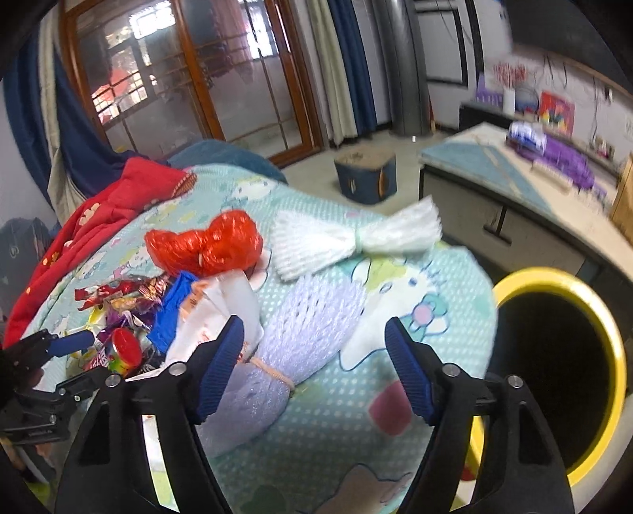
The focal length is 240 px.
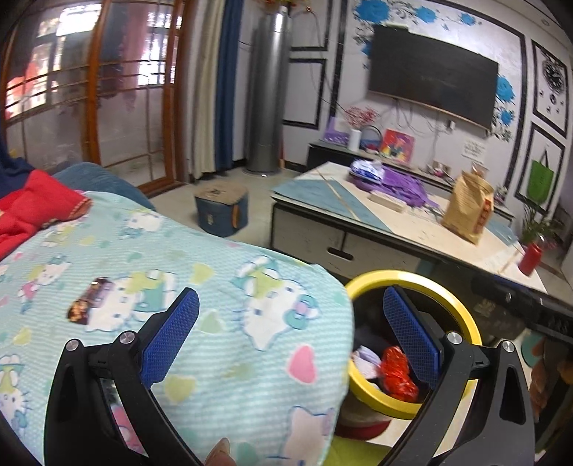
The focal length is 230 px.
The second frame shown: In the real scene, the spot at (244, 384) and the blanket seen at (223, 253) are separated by 19 cm, point to point.
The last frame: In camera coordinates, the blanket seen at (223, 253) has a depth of 30 cm.
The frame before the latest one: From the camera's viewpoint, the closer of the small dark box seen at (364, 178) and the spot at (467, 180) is the spot at (467, 180).
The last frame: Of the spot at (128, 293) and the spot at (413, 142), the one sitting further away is the spot at (413, 142).
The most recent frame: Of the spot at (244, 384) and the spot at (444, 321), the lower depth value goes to the spot at (244, 384).
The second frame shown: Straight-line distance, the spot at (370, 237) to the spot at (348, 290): 45 cm.
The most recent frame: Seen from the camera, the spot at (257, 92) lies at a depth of 195 cm.
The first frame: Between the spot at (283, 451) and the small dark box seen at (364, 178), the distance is 119 cm.
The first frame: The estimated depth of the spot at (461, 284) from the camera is 17 cm.
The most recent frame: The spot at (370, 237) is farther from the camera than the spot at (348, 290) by 40 cm.
